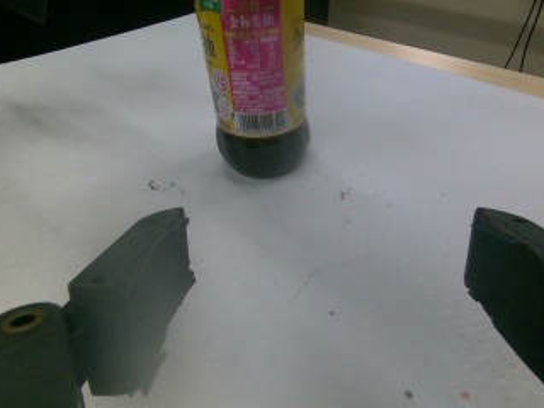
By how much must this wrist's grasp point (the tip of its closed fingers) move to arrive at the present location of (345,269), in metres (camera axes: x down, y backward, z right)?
(0.028, -0.082, 0.024)

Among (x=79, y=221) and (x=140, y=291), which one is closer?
(x=140, y=291)

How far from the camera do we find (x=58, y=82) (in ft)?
1.396

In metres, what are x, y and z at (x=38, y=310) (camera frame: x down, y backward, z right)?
(0.018, -0.064, -0.039)

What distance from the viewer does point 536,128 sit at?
0.920 feet

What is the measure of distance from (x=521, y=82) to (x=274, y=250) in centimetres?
36.3

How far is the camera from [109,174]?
0.278 meters

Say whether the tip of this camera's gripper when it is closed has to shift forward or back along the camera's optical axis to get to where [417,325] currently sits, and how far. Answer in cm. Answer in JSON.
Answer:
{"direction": "forward", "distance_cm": 5.4}

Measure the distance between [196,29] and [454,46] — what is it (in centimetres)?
120.1

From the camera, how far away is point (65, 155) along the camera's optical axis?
303mm

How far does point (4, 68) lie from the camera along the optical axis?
47.3 cm

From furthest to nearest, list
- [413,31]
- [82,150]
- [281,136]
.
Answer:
[413,31] > [82,150] > [281,136]

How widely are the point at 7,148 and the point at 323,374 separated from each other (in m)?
0.314

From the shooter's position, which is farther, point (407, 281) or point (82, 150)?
point (82, 150)

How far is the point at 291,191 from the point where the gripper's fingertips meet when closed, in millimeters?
136

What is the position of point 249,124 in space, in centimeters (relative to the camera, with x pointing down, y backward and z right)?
(-4.8, -22.7, -1.4)

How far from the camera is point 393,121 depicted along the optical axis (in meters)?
0.305

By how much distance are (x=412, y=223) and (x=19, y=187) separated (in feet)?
0.890

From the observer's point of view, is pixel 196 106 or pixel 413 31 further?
pixel 413 31

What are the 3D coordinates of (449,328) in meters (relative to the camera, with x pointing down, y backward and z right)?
(0.057, -0.163, 0.081)

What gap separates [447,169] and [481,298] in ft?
0.608

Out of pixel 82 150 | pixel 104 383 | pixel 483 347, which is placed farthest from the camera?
pixel 82 150

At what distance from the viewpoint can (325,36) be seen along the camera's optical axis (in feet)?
1.730

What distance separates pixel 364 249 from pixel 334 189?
0.180 feet

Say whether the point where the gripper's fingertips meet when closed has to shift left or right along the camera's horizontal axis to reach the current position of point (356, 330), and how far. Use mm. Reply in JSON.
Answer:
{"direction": "right", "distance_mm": 23}

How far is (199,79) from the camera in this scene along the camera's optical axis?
40.4 cm

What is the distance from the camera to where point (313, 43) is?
468mm
